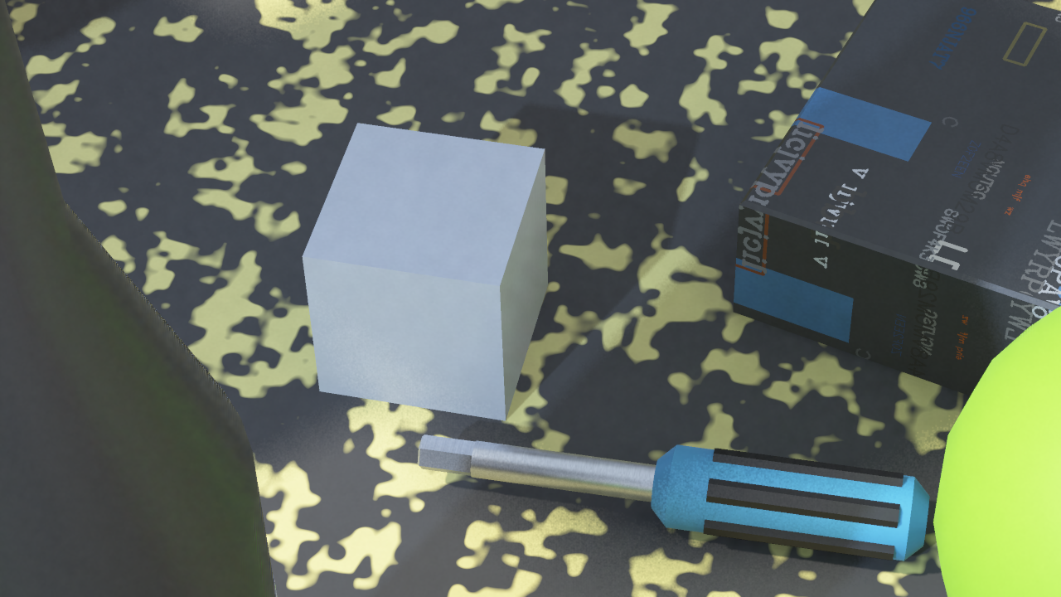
1. What depth would a depth sensor at the camera report for the cube at [428, 270]?
427 mm
2. how far is it the screwdriver at [722, 492] to the cube at [428, 270]
66 mm
3. I need to know which of the point at [1002, 358] and the point at [614, 211] is farther from the camera.
the point at [614, 211]
